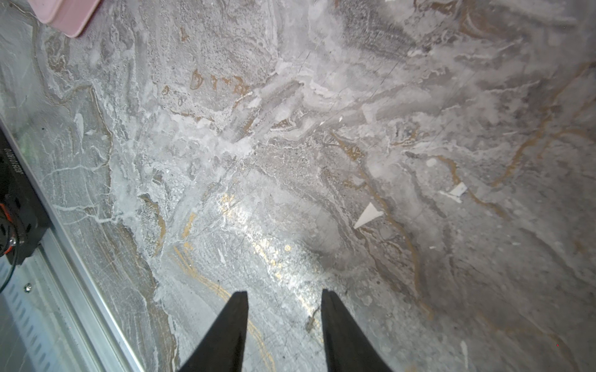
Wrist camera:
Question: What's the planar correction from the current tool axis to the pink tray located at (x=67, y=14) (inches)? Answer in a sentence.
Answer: To center the pink tray located at (x=67, y=14) on the tool axis, the gripper moves 8.8 inches to the left and 5.4 inches up.

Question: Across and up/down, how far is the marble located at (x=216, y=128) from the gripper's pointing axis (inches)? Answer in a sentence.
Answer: The in-plane displacement from the gripper axis to the marble located at (x=216, y=128) amounts to 2.3 inches to the left and 1.9 inches up.

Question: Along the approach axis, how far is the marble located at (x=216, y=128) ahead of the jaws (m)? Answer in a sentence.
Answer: The along-axis distance from the fingertips to the marble located at (x=216, y=128) works out to 0.109 metres.

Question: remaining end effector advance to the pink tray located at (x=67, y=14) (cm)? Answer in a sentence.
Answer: Along where the gripper points, the separation between its tips and the pink tray located at (x=67, y=14) is 19.5 centimetres.

